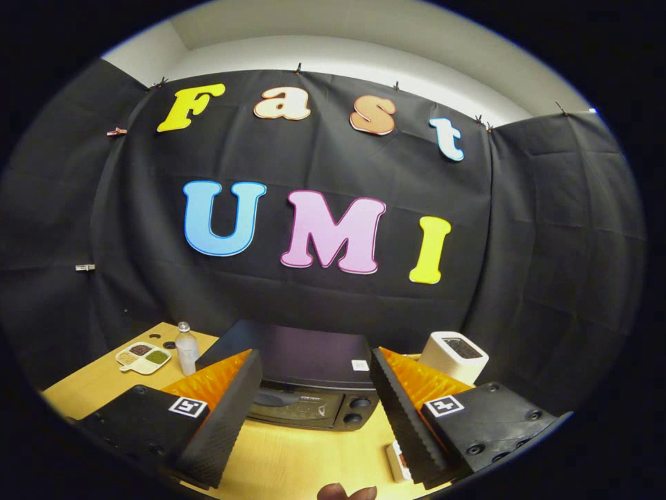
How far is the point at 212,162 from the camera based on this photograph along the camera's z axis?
739 millimetres

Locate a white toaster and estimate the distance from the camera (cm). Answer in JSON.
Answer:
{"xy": [454, 356], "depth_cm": 45.6}

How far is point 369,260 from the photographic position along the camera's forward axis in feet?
2.72

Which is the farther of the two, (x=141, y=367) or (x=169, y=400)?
(x=141, y=367)

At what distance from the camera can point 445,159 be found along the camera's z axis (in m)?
0.91

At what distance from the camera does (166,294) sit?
0.69 m

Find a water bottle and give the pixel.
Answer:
[186,346]

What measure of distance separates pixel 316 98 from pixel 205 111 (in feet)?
1.68

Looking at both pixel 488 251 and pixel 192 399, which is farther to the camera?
pixel 488 251

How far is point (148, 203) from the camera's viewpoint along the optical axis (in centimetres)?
67.8

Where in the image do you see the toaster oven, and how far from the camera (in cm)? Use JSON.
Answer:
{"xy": [310, 389], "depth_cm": 28.5}

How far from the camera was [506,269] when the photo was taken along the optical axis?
0.87 meters

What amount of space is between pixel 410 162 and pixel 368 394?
0.96 meters

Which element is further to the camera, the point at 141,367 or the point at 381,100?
the point at 381,100

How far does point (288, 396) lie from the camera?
28.6 cm

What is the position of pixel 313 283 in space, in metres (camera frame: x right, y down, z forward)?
(-0.068, 0.138, 0.806)

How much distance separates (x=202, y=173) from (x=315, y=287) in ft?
2.19

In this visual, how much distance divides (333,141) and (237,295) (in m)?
0.78

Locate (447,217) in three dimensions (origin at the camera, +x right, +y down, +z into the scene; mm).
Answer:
(497, -167, 892)

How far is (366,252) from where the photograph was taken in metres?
0.83
